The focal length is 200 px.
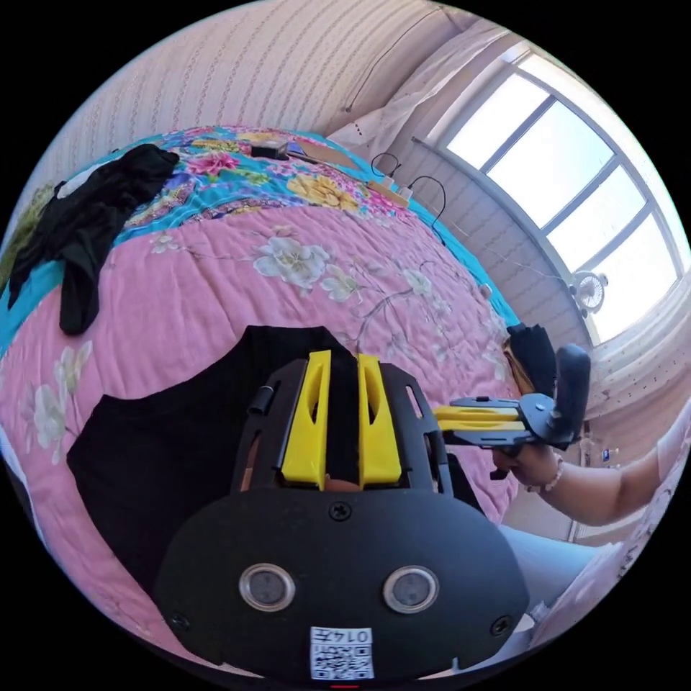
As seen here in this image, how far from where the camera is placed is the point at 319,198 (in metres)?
0.452

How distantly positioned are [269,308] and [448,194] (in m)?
1.694

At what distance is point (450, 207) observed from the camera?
3.901 feet

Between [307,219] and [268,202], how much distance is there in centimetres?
10.3

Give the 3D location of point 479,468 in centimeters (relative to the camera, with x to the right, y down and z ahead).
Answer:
(24.7, 21.9, 29.8)

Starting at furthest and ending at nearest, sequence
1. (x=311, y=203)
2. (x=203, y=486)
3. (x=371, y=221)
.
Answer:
(x=371, y=221) → (x=311, y=203) → (x=203, y=486)

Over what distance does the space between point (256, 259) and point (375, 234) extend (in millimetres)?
334

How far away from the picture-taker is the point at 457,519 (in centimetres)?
4.2

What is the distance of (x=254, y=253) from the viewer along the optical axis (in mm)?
278

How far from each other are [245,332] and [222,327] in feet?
0.103

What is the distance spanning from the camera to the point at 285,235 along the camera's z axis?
1.061 feet

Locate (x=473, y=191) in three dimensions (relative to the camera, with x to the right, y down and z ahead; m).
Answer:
(0.921, -1.182, 1.021)

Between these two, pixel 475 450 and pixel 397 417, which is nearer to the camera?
pixel 397 417

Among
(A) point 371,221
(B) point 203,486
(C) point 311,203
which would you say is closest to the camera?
(B) point 203,486

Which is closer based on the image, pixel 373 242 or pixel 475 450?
pixel 475 450

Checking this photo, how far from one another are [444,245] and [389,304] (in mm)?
564

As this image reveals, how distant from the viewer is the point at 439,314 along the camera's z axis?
0.436 meters

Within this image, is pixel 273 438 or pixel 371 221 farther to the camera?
pixel 371 221

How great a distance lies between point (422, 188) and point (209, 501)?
1.968 meters

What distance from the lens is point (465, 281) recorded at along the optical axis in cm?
61.7

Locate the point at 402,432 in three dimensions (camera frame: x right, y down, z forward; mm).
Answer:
(21, 31, 74)

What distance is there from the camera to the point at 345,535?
0.040 m

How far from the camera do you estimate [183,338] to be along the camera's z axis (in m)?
0.186
